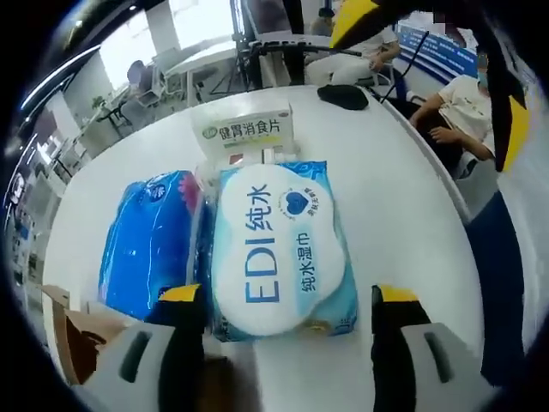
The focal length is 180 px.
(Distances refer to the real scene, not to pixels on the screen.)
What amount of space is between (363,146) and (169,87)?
2.165m

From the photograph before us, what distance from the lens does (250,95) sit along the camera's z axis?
34.2cm

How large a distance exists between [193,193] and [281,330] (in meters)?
0.134

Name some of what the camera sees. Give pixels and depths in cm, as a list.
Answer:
- green label (210, 133): 18.6 cm
- white table (404, 197): 18.0 cm
- blue tissue pack (150, 245): 10.7 cm
- wet wipes pack (274, 250): 9.9 cm

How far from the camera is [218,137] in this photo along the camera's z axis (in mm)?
191

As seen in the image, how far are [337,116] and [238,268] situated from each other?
284mm

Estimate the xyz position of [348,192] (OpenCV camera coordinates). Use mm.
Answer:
(70, -18, 189)

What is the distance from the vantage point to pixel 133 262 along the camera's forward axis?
9.8 centimetres

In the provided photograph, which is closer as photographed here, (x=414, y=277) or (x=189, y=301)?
(x=189, y=301)

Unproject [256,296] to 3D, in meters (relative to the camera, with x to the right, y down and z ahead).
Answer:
(-0.015, 0.046, 0.087)

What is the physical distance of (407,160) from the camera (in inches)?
8.32

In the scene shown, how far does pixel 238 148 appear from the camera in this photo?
197 mm

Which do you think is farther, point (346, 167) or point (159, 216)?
point (346, 167)

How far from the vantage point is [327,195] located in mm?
116

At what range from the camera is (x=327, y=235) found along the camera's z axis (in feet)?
0.337

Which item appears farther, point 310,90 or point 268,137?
point 310,90

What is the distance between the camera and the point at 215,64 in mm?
1419

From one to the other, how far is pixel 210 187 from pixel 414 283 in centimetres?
23.9
